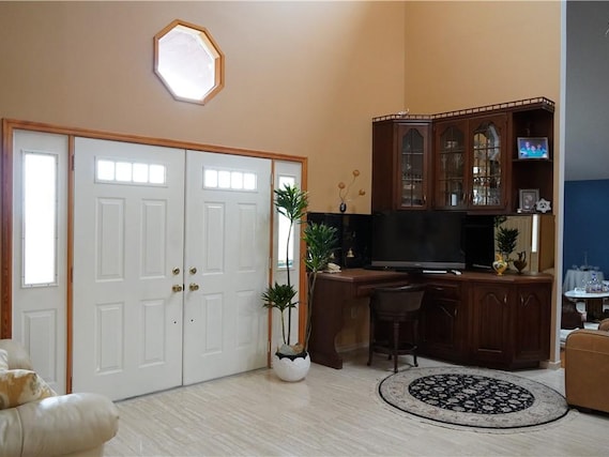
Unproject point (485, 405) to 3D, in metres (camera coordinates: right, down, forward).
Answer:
(1.41, 1.38, 3.94)

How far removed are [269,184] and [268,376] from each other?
1812 mm

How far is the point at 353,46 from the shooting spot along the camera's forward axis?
574 centimetres

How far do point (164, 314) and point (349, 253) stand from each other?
228cm

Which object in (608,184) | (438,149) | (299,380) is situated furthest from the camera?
(608,184)

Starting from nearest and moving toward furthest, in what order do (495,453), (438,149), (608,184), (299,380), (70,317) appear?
(495,453), (70,317), (299,380), (438,149), (608,184)

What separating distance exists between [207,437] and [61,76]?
2745 millimetres

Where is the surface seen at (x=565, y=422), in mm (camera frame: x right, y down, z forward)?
(1887, 1399, 3640)

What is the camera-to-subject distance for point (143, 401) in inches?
157

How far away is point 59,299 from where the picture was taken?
366cm

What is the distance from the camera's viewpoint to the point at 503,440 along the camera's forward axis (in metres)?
3.33

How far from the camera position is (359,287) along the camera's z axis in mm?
4900

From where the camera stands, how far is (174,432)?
341 centimetres

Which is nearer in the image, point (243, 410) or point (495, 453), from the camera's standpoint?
point (495, 453)

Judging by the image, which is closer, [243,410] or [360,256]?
[243,410]

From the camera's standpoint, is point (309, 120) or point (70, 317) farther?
point (309, 120)

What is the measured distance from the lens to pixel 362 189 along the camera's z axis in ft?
19.3

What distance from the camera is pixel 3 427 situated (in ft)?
6.09

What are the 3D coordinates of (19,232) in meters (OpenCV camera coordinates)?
(-1.96, 0.03, 3.49)

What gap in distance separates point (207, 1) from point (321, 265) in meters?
2.61

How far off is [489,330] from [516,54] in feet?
9.65

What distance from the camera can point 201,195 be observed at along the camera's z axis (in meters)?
4.45

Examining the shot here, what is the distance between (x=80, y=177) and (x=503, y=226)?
414cm
